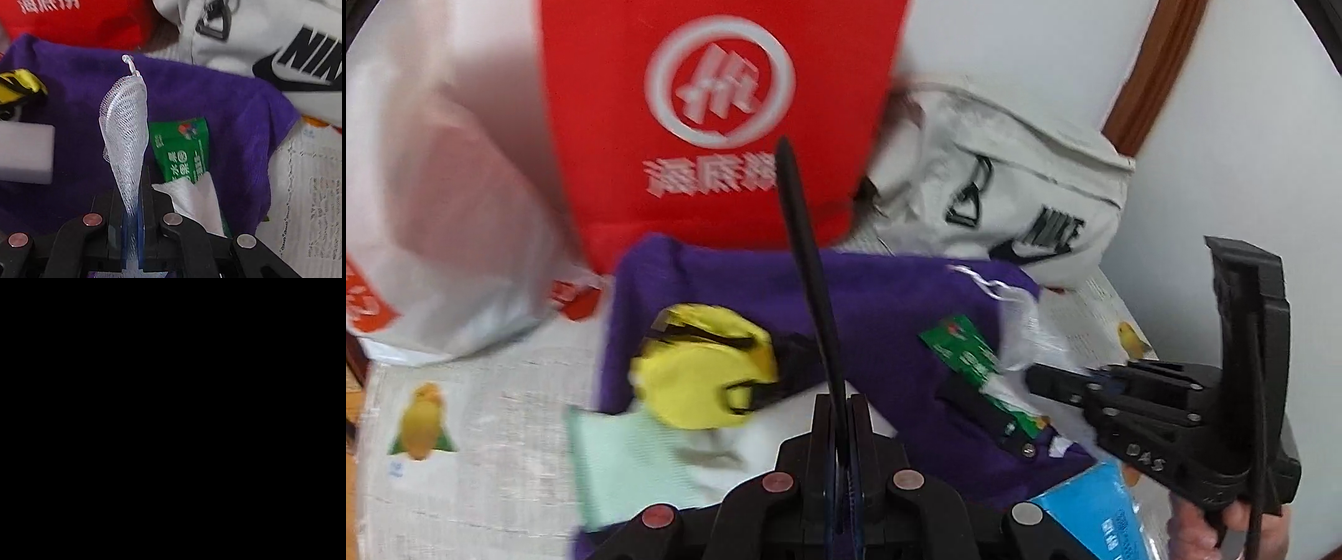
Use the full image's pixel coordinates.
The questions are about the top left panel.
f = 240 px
how far away is the purple towel at 81,81 from the camera in this shot ~25.9 centimetres
Kindly provide the distance between the purple towel at 81,81 and point 202,84. ~14.2 centimetres
Estimate how far from the lens point 202,84 is. ~22.8 centimetres
